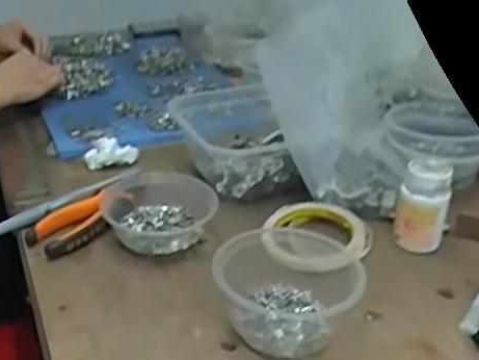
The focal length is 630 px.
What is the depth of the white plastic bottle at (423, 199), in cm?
60.3
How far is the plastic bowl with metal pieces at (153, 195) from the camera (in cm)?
64.5
